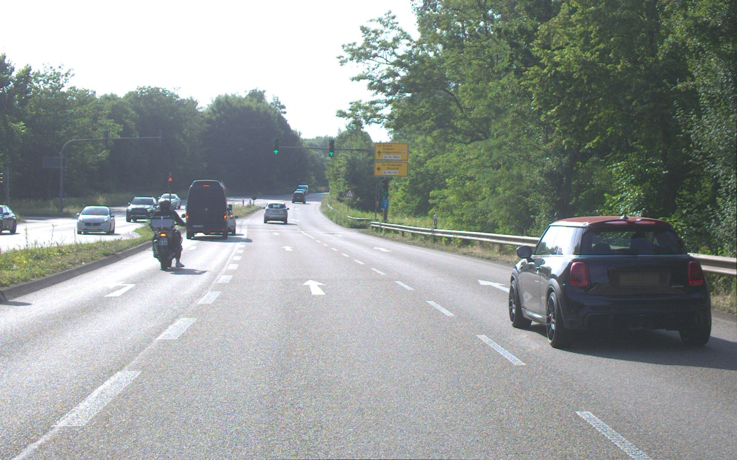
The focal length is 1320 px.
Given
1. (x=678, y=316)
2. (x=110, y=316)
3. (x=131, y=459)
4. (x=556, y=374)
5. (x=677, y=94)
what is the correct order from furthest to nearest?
(x=677, y=94) → (x=110, y=316) → (x=678, y=316) → (x=556, y=374) → (x=131, y=459)

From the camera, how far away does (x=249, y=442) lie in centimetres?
864

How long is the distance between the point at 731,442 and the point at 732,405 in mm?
1658

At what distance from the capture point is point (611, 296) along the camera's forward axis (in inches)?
518

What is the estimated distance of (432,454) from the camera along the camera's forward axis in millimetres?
8207

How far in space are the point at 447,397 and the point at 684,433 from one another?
7.38 feet

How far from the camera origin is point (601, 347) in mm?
13245

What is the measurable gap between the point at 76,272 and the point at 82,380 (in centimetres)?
1777

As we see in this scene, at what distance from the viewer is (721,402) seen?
34.5ft

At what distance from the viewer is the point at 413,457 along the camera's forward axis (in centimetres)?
817

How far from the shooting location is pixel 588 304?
1326cm

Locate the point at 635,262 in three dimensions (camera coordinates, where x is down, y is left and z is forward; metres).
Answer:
(0.37, -2.71, 13.22)

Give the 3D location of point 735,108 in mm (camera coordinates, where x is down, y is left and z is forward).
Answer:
(-2424, -7685, 27364)

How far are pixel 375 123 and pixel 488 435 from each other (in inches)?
2300

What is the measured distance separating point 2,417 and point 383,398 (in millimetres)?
2999

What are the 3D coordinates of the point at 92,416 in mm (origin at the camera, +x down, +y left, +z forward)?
(1398, 2018, 9694)

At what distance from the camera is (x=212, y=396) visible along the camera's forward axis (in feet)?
35.5

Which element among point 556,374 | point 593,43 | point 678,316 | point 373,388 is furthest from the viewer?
point 593,43

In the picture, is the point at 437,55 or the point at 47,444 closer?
the point at 47,444

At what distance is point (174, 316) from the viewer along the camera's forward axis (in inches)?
741

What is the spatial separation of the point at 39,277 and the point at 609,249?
1519cm

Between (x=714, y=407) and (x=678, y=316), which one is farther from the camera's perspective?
(x=678, y=316)

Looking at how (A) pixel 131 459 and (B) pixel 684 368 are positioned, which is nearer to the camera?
(A) pixel 131 459
